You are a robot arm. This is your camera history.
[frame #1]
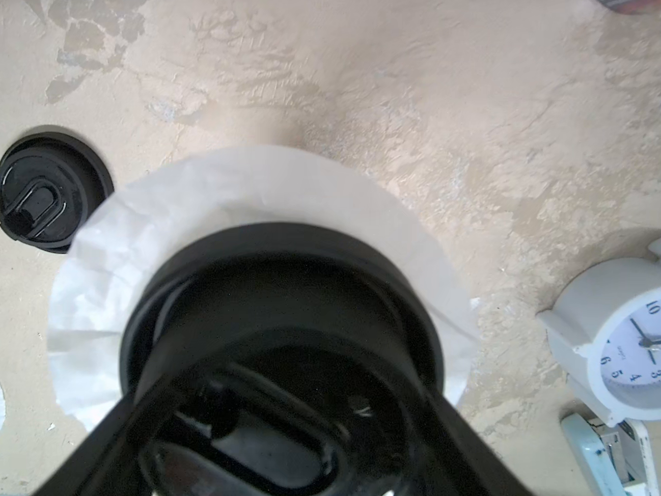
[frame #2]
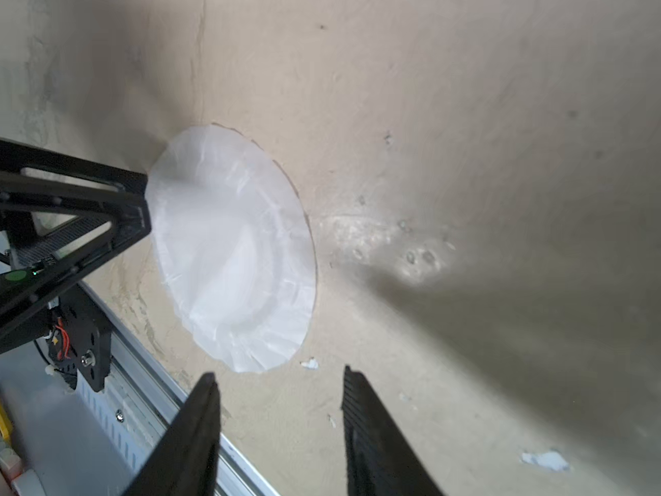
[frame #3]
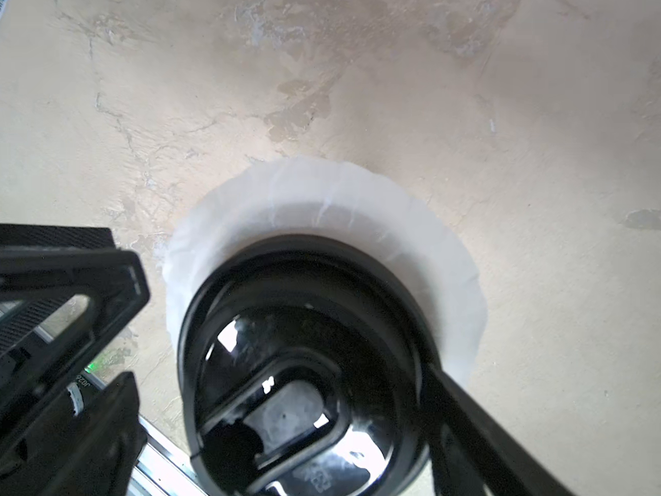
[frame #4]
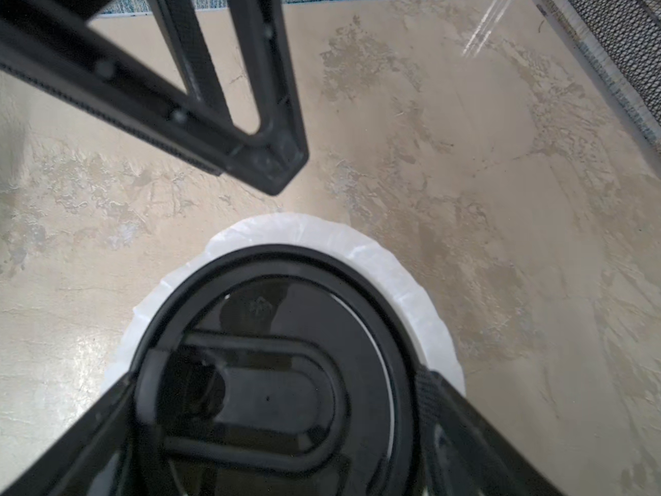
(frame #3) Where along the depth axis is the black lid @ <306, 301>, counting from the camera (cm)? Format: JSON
{"result_cm": 9.9}
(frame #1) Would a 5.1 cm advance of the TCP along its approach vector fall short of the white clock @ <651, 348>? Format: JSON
{"result": true}
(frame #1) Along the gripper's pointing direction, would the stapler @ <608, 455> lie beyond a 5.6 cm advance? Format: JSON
{"result": true}
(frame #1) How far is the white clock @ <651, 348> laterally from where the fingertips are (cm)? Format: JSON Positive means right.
{"right_cm": 27.3}
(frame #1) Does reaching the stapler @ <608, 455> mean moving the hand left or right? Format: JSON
{"result": "right"}
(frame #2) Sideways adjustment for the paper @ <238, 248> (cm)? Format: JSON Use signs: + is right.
{"right_cm": -2.2}
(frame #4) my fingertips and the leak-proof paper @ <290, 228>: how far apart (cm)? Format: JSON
{"result_cm": 5.5}
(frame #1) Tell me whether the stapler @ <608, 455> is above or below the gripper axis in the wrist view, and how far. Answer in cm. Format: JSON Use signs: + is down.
{"down_cm": 20.8}
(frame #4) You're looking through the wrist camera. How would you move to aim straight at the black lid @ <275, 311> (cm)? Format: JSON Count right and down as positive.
{"right_cm": -0.3, "down_cm": -1.3}
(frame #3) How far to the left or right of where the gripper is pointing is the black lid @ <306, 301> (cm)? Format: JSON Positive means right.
{"right_cm": 0.6}
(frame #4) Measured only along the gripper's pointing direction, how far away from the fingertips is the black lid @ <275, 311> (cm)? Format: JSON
{"result_cm": 1.7}
